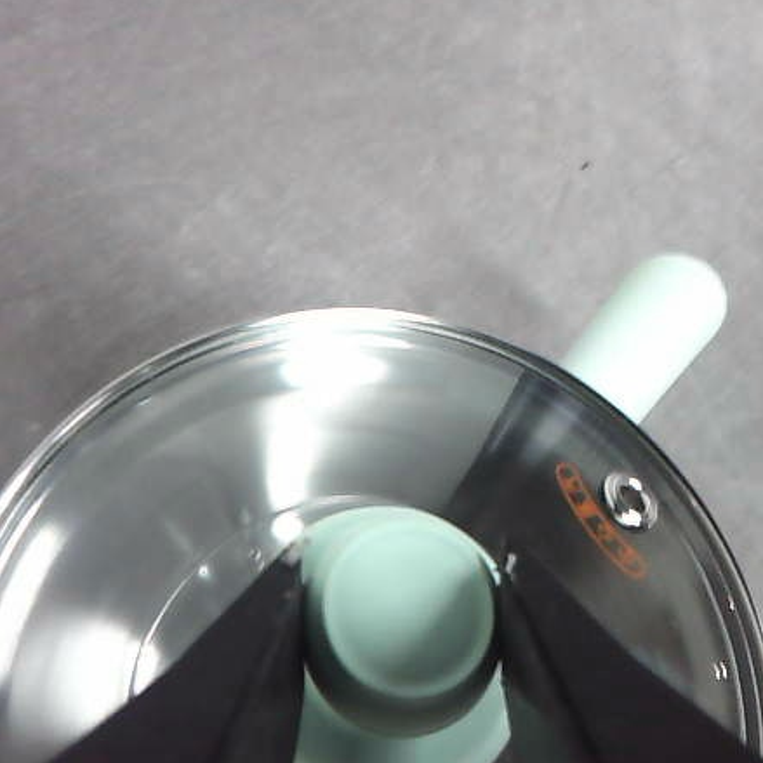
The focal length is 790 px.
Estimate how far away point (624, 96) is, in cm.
45.6
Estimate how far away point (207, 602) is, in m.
0.18
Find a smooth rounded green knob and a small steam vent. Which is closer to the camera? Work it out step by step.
Smooth rounded green knob: pixel (402, 609), depth ~ 10.5 cm
Small steam vent: pixel (631, 501), depth ~ 17.4 cm
Depths: 10.5 < 17.4
Closer: smooth rounded green knob
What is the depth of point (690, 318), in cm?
23.2
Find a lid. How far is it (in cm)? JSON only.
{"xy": [179, 536], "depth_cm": 17.4}
